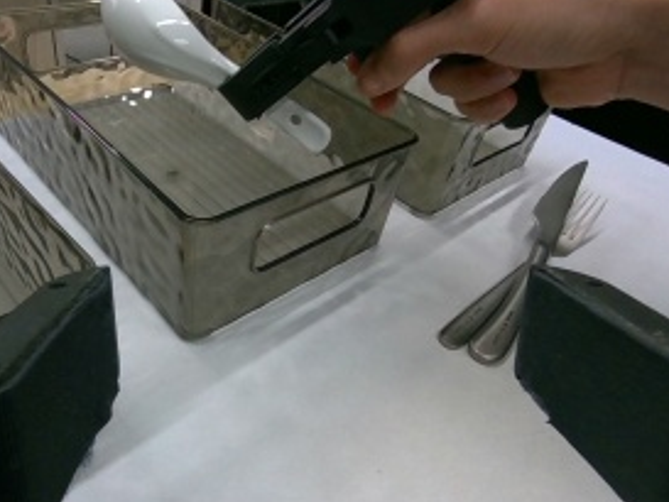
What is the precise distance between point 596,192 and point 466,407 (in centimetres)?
27.8

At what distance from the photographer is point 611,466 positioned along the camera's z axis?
0.255 feet

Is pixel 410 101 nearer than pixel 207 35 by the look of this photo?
Yes

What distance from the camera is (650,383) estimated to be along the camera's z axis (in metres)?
0.071

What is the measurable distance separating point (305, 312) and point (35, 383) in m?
0.224

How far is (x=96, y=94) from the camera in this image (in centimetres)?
41.7

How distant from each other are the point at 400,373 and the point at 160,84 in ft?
1.087

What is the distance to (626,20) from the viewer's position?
0.690 ft

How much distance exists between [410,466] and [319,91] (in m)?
0.226

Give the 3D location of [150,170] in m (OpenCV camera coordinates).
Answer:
(-0.127, -0.056, 0.356)

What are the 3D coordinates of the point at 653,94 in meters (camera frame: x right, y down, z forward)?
(0.128, -0.063, 0.230)

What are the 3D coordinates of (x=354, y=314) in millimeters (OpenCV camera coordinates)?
(10, 35, 295)

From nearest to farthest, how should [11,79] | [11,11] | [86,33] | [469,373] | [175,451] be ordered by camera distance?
1. [175,451]
2. [469,373]
3. [11,79]
4. [11,11]
5. [86,33]

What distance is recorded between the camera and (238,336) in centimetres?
26.5

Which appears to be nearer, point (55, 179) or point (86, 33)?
point (55, 179)

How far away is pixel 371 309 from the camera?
301 mm

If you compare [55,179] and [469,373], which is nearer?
[469,373]

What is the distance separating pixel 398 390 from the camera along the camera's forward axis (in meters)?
0.261

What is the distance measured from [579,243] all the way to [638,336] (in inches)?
13.72

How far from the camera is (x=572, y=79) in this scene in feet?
0.769

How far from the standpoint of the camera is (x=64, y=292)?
0.272 feet

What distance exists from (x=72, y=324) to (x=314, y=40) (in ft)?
0.587

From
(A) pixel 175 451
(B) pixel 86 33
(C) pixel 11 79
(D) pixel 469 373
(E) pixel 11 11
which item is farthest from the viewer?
(B) pixel 86 33
